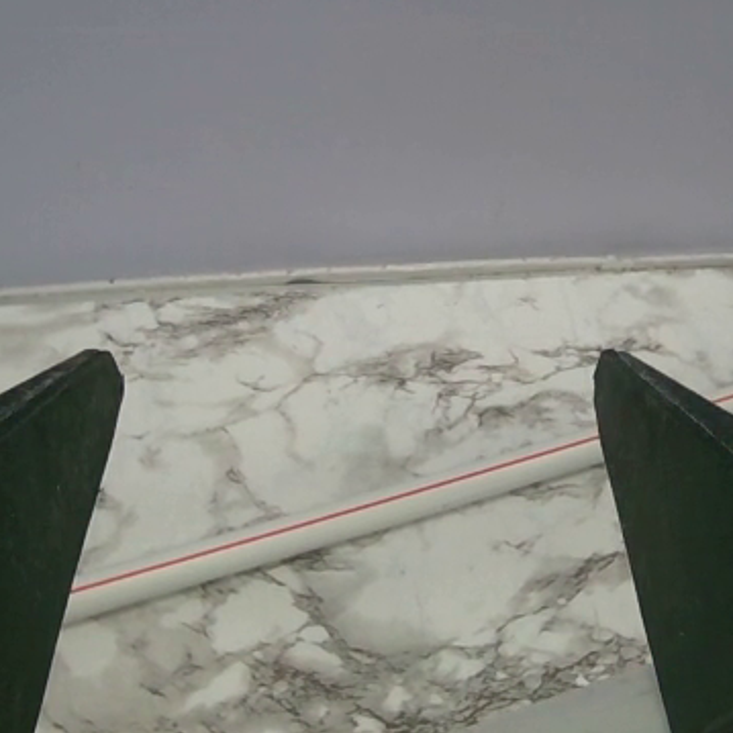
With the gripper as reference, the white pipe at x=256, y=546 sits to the left.
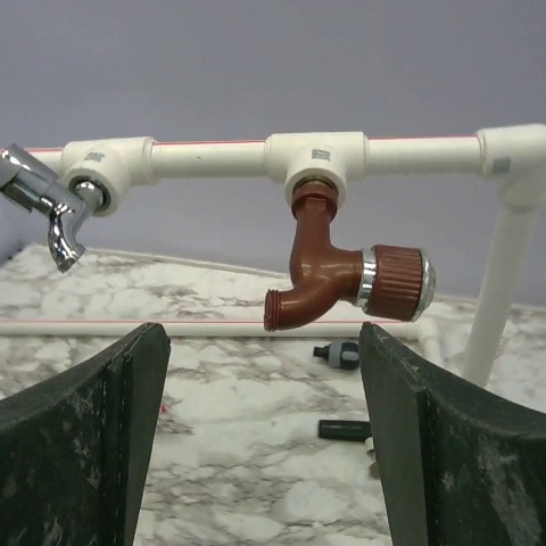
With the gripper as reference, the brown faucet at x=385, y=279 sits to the right.
